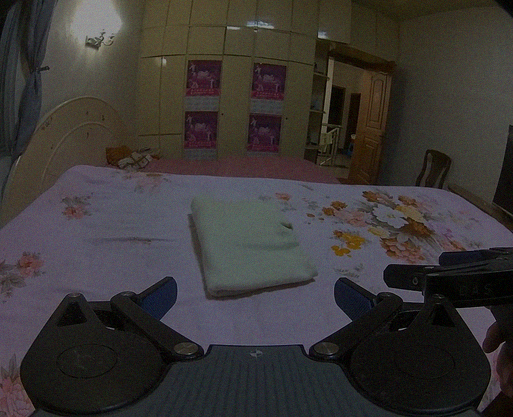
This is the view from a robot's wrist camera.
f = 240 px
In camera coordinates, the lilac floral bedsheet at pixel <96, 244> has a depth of 1.5 feet.
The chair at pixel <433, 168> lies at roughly 7.3 feet from the camera.
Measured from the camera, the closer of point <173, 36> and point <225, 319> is point <225, 319>.
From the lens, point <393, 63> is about 7.8 feet away.
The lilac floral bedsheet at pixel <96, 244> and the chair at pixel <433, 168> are 10.2 feet apart.
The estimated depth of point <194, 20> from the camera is 6.4 feet.
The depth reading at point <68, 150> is 3.7 feet.
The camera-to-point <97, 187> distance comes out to 2.2 feet.
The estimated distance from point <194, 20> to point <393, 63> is 8.8 feet.
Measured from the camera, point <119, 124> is 6.2 feet away.
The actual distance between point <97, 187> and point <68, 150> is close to 2.9 feet.
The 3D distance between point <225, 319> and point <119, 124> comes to 7.5 feet.
